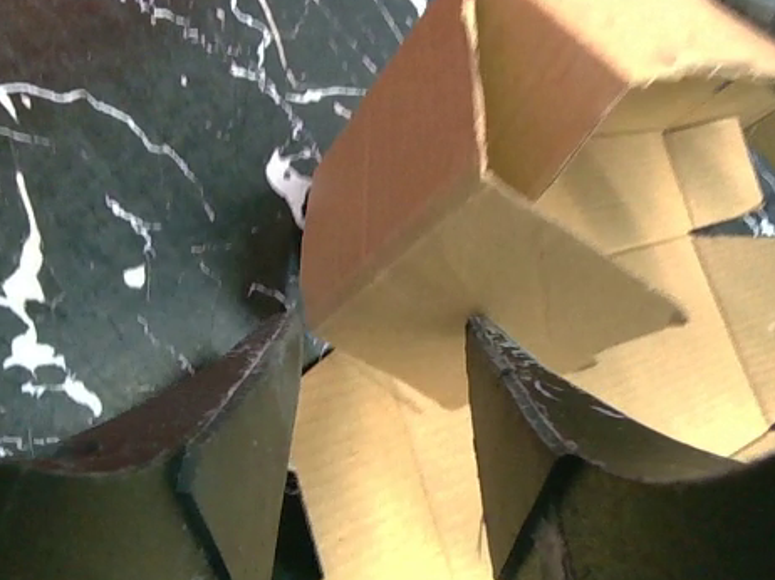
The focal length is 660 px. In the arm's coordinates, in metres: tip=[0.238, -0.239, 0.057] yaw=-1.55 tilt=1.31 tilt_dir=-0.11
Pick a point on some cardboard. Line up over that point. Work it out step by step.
Cardboard: pixel (529, 168)
Spot straight below the gripper: (367, 340)
Error right in the picture ≈ 0.009 m
Error up in the picture ≈ 0.024 m
Picture right, in the arm's axes = (cos(yaw), sin(yaw)) = (cos(-1.55), sin(-1.55)) = (0.021, -1.000)
Picture up, in the arm's axes = (-sin(yaw), cos(yaw)) = (1.000, 0.021)
Move = error right × picture right + error up × picture up = 0.009 × (0.021, -1.000) + 0.024 × (1.000, 0.021) = (0.024, -0.008) m
New position = tip + move = (0.238, -0.239) + (0.024, -0.008) = (0.262, -0.247) m
Distance to move = √(0.024² + (-0.008)²) = 0.025 m
Lined up before moving (within 0.02 m)? 0.025 ≥ 0.02, so no
